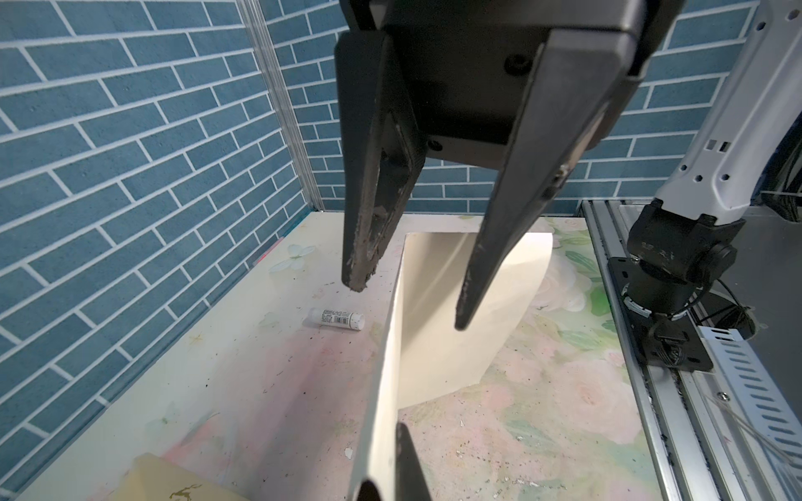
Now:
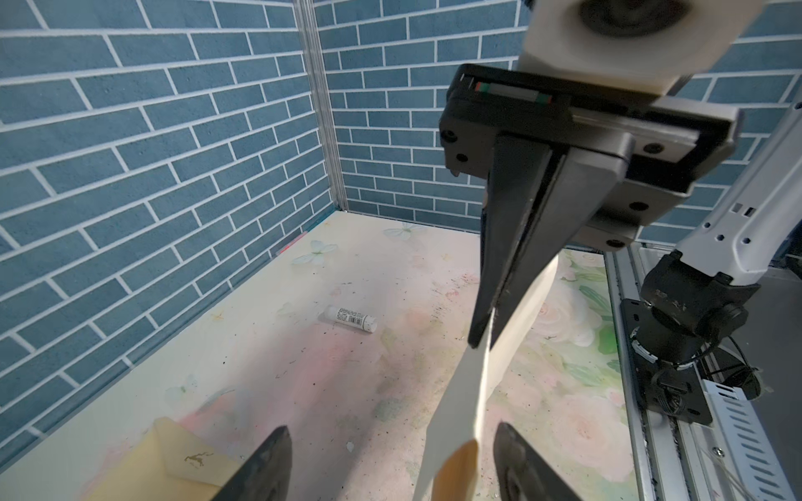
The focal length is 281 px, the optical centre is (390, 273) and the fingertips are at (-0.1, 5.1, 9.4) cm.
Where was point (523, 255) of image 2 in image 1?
[496, 195]
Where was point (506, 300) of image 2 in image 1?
[480, 258]
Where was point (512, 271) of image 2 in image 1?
[486, 219]
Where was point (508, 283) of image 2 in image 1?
[482, 235]
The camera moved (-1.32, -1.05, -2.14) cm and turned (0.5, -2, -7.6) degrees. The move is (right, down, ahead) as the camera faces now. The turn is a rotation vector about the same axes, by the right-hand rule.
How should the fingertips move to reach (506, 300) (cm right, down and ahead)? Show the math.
Same point in image 1: (480, 258)
Lens distortion: small, but non-square pixels can throw off triangulation
Estimated depth ≈ 11.3 cm
Right of the camera = (x − centre x) × depth / focal length = (506 − 390) × 11.3 / 281 = 4.7 cm
Down from the camera = (y − centre y) × depth / focal length = (300 − 273) × 11.3 / 281 = 1.1 cm
Offset = (right, down, depth) − fingertips = (4.7, 1.1, 11.3) − (-0.1, 5.1, 9.4) = (4.8, -4.0, 1.9) cm
Between the fingers? no
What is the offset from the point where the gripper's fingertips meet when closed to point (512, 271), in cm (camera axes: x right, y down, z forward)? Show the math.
Same point in image 1: (486, 219)
Lens distortion: small, but non-square pixels can throw off triangulation
Estimated depth ≈ 11.2 cm
Right of the camera = (x − centre x) × depth / focal length = (512 − 390) × 11.2 / 281 = 4.9 cm
Down from the camera = (y − centre y) × depth / focal length = (271 − 273) × 11.2 / 281 = -0.1 cm
Offset = (right, down, depth) − fingertips = (4.9, -0.1, 11.2) − (-0.1, 5.1, 9.4) = (5.0, -5.2, 1.8) cm
Between the fingers? no
